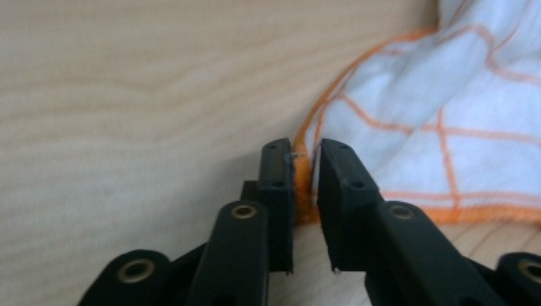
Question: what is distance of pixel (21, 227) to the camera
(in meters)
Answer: 0.100 m.

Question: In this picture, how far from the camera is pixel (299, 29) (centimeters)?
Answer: 16.0 cm.

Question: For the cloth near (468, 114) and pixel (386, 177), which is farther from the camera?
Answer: The cloth near (468, 114).

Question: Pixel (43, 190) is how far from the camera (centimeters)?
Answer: 10.6 cm.

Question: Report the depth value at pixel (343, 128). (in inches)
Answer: 4.9 in.

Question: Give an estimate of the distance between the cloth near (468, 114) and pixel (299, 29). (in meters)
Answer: 0.096 m.

